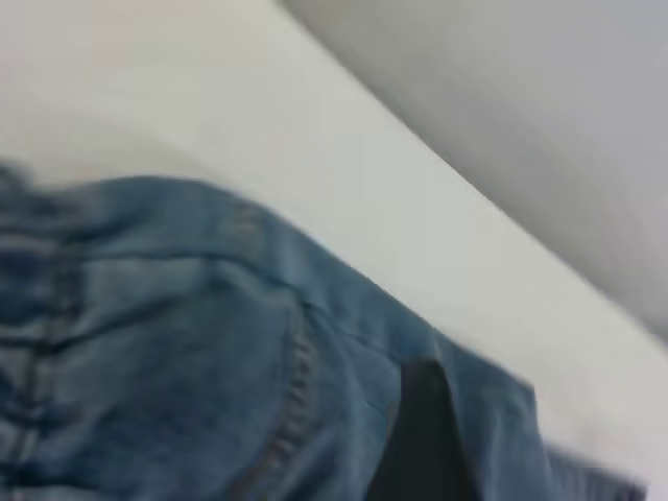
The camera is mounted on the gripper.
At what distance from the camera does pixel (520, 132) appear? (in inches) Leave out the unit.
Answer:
13.1
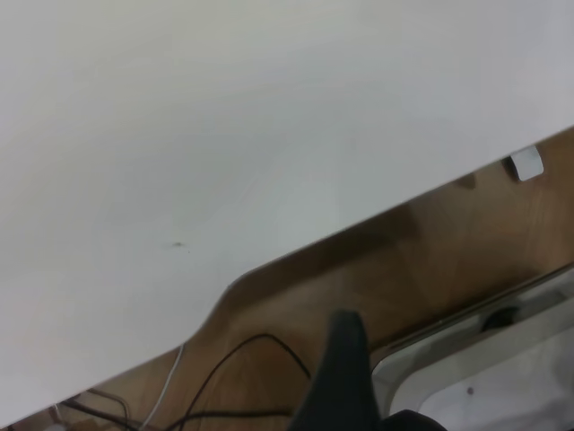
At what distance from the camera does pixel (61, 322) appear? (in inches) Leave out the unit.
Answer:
13.4
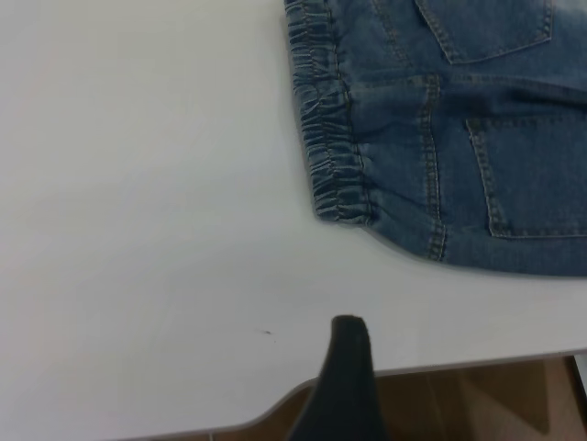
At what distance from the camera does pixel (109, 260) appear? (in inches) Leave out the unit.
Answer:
16.9
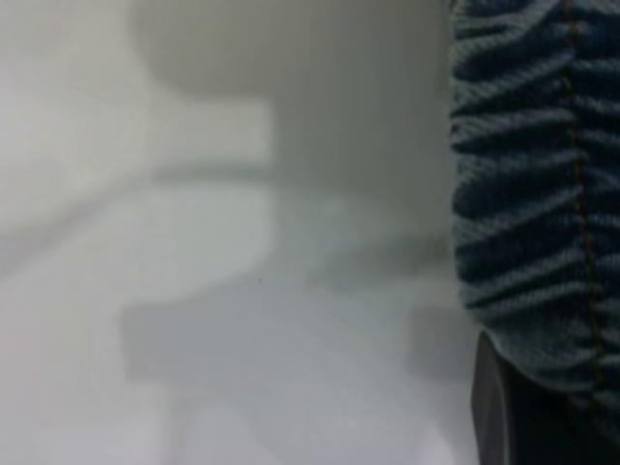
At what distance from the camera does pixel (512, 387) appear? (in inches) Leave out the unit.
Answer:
4.1
